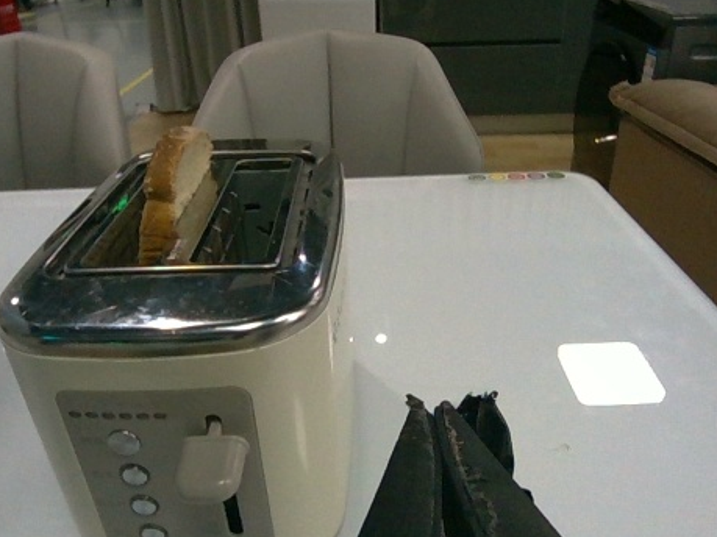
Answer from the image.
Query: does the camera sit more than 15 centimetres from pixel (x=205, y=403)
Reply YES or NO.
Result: YES.
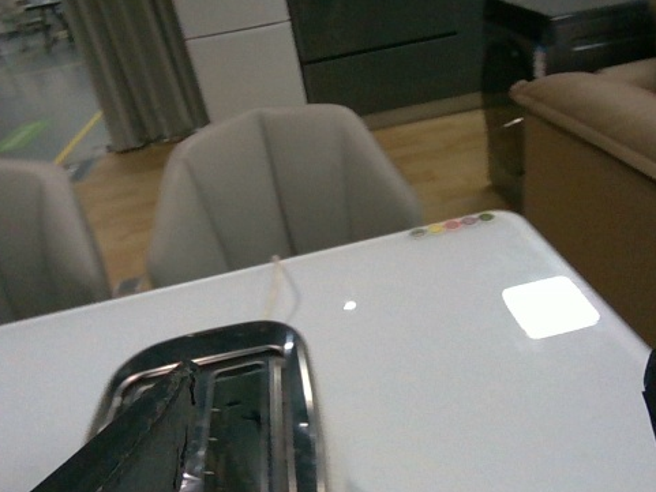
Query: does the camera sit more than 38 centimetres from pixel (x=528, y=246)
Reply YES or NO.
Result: YES.
